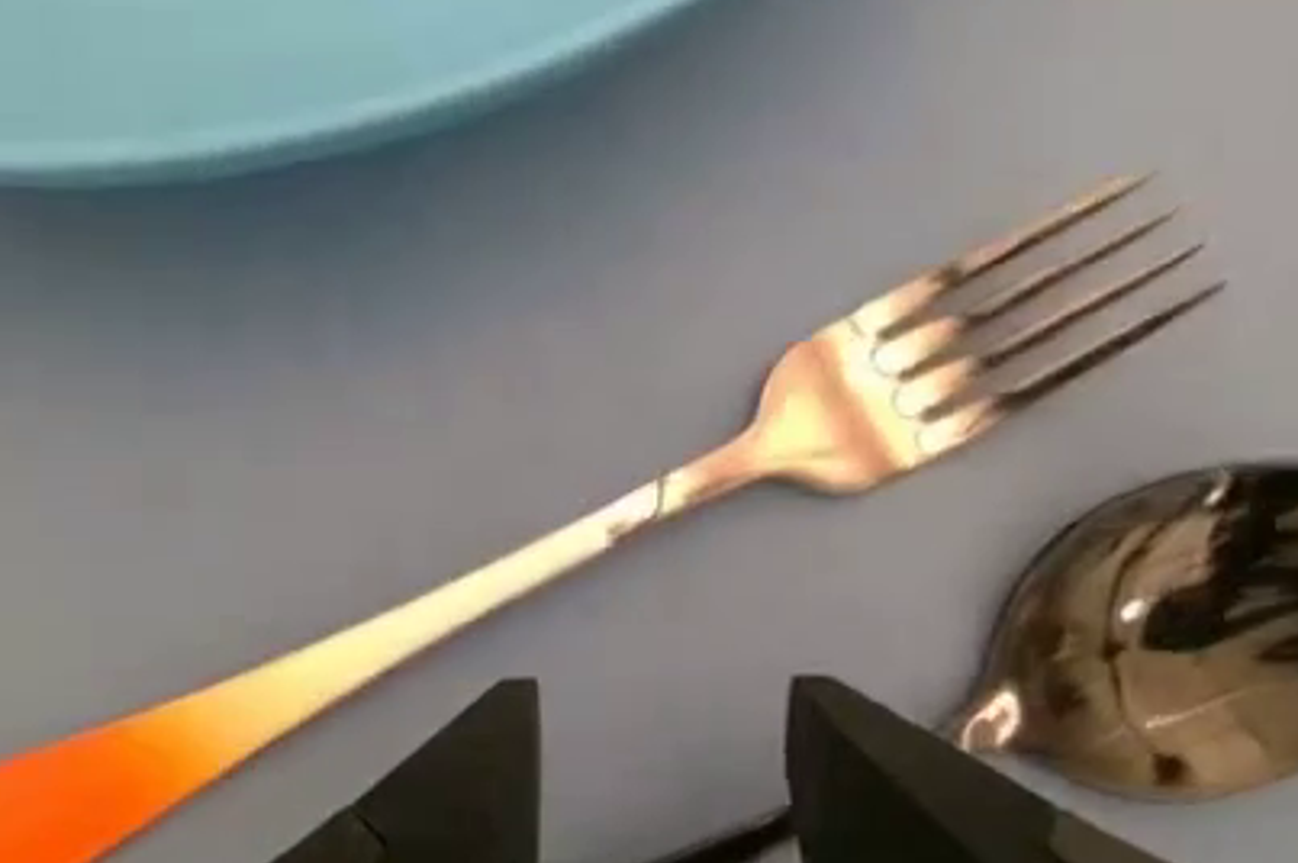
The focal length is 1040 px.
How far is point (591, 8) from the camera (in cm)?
13.1
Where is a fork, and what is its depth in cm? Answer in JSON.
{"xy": [549, 558], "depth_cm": 12.9}
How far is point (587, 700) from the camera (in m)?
0.130
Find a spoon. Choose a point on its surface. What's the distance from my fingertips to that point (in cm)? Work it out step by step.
Where the fingertips would meet: at (660, 717), depth ~ 10.9 cm
Spoon: at (1215, 600), depth ~ 12.5 cm
Ahead = object depth - fingertip depth = 12.5 - 10.9 = 1.6 cm
Right of the fingertips ~ 6.9 cm
Down from the fingertips ~ -1.1 cm
Total distance = sqrt(ahead**2 + right**2 + down**2) = sqrt(1.6**2 + 6.9**2 + (-1.1)**2) = 7.2 cm
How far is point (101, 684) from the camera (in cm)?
12.8
